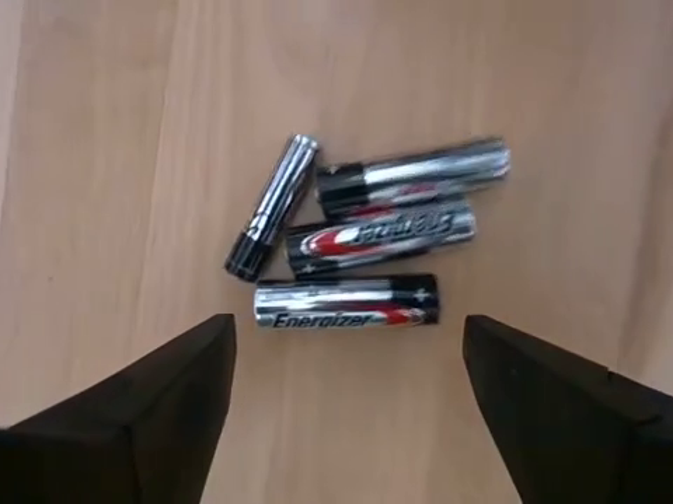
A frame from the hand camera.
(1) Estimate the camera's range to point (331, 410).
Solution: 5.3 inches
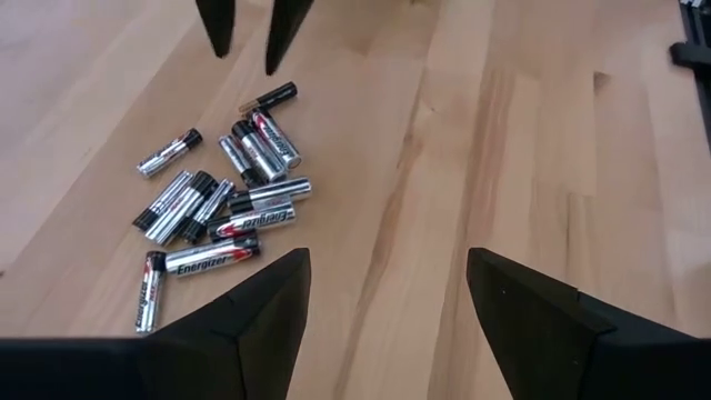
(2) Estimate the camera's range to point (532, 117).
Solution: 11.1 inches
